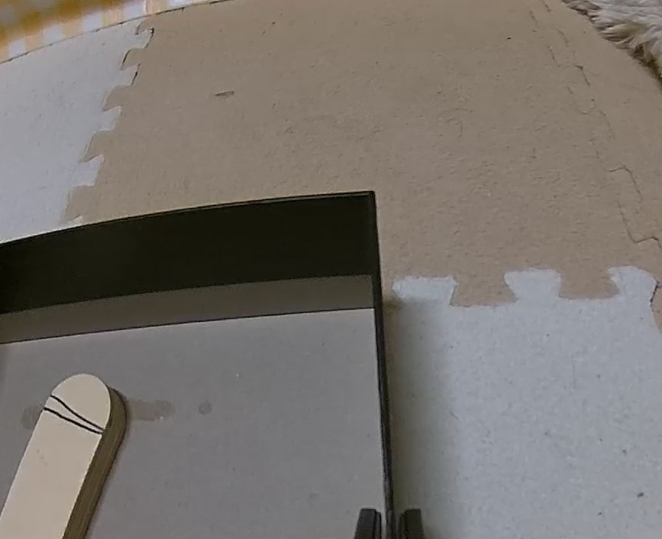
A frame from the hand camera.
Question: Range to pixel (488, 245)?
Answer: Roughly 9.7 inches.

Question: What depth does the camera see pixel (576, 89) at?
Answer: Roughly 12.1 inches.

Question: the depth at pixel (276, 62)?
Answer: Roughly 13.7 inches.

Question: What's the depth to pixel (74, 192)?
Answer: Roughly 12.1 inches.

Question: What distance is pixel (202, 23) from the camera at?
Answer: Roughly 15.6 inches.

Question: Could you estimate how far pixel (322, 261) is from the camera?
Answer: Roughly 8.2 inches.

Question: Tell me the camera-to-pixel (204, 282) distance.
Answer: Roughly 8.6 inches.

